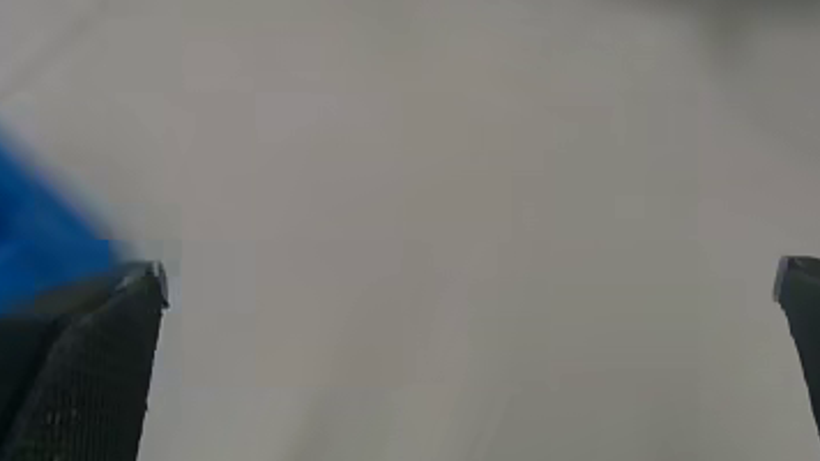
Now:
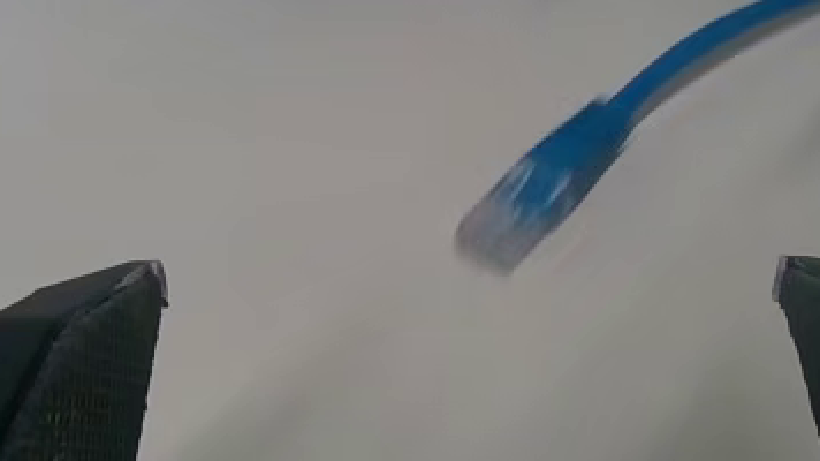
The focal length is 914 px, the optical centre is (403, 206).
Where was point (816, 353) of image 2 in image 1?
on the gripper
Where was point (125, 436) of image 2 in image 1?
on the gripper
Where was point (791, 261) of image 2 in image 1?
on the gripper
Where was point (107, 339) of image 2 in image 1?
on the gripper
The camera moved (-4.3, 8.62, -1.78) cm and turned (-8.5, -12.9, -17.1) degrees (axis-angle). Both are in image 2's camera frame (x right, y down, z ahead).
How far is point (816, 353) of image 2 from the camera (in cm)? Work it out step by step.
Match in image 1: it moves with the camera, so can't triangulate
Depth: about 9.5 cm
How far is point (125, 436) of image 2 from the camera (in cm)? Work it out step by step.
Match in image 1: it moves with the camera, so can't triangulate
Depth: about 9.0 cm
